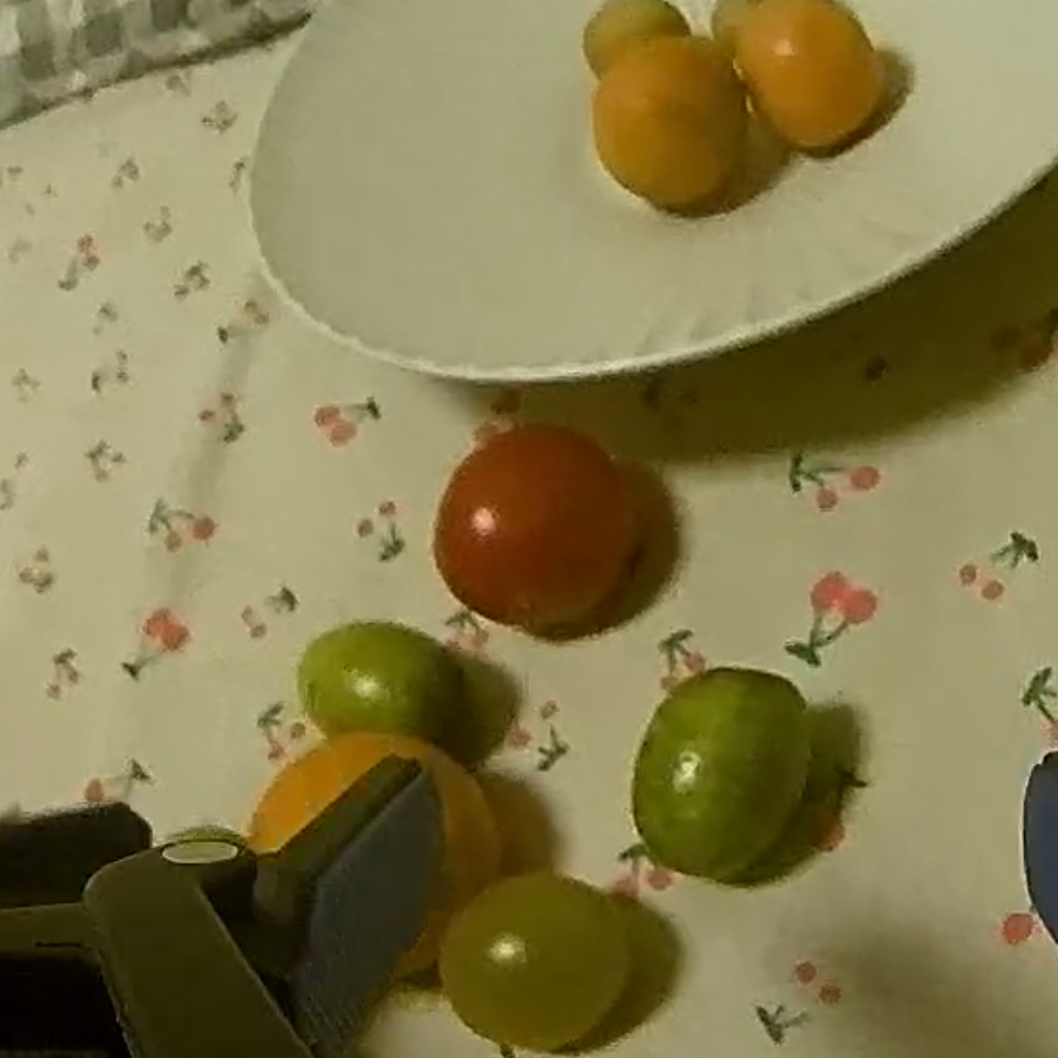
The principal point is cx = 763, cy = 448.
Operator: position of the green lime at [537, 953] wrt camera, x right, y down, z forward, units cm?
Robot: -3.1, 7.8, 20.7
